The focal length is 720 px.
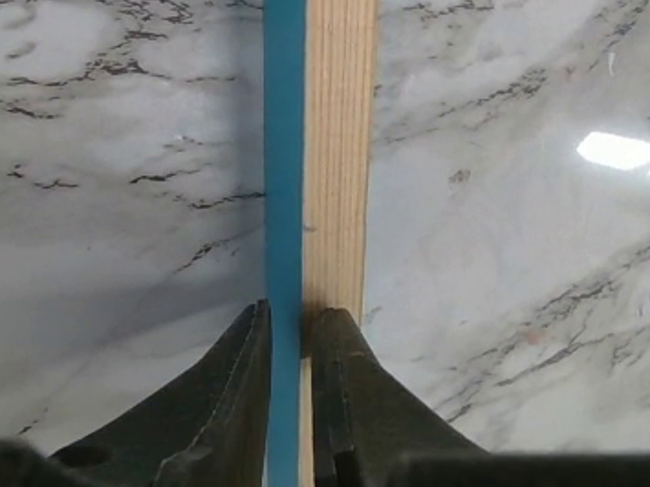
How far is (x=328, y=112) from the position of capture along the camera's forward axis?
0.137 meters

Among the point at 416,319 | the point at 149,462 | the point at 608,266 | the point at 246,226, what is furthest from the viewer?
the point at 608,266

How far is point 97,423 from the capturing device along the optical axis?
16.1 centimetres

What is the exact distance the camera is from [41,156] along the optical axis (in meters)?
0.129

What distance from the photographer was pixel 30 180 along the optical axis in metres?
0.130

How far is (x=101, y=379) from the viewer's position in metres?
0.156

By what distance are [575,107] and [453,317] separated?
2.55 inches

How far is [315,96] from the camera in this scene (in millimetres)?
135

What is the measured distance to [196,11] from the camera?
131 millimetres

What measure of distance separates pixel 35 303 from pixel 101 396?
2.9 cm

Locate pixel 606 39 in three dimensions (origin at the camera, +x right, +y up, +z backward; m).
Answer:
(0.071, 0.052, -0.179)

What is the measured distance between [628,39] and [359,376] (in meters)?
0.130

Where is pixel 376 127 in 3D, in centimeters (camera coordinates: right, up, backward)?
(1.1, 2.6, -16.0)

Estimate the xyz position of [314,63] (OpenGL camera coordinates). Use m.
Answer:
(-0.002, 0.033, -0.132)

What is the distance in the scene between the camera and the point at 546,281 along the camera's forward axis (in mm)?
210

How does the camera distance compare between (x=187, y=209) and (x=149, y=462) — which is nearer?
(x=149, y=462)

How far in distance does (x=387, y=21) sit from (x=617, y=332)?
0.476 ft

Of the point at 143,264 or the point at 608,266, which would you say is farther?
the point at 608,266

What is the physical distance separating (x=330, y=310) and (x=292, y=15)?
0.186ft

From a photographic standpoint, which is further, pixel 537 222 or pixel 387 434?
pixel 537 222

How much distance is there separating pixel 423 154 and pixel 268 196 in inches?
1.60

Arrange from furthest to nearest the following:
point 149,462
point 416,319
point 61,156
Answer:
1. point 416,319
2. point 61,156
3. point 149,462

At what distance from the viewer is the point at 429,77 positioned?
16.0 centimetres
